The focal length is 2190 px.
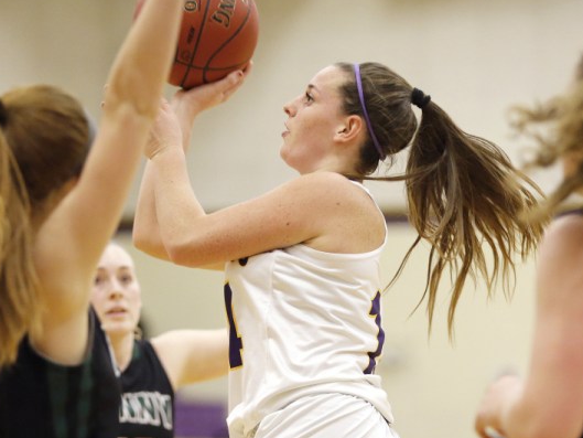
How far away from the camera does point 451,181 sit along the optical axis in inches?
285

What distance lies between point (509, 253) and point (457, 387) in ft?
40.6

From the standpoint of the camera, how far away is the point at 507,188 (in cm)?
728

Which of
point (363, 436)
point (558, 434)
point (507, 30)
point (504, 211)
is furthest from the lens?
point (507, 30)

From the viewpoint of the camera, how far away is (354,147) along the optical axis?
23.3 feet

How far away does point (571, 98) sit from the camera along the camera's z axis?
437cm

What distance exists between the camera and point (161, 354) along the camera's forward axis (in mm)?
9011

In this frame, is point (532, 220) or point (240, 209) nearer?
point (532, 220)

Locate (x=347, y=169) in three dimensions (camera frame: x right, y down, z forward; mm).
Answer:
(182, -160, 7088)

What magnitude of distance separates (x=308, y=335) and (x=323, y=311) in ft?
0.34

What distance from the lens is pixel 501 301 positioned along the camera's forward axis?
19261mm

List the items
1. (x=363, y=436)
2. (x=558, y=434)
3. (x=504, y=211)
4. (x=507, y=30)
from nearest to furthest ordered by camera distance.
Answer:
(x=558, y=434) < (x=363, y=436) < (x=504, y=211) < (x=507, y=30)

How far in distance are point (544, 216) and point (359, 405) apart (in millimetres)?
1952

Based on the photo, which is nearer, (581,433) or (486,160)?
(581,433)

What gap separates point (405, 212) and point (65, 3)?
4844 millimetres

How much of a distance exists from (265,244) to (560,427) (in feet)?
7.65

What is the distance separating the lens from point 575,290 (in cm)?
421

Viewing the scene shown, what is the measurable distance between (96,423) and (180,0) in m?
0.93

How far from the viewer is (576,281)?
4.22 metres

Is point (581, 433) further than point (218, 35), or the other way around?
point (218, 35)

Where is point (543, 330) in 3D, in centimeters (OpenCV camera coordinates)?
(49, 22, 428)

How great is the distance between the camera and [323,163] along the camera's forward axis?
279 inches

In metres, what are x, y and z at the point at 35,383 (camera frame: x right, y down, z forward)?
(-0.53, 0.34, 4.57)
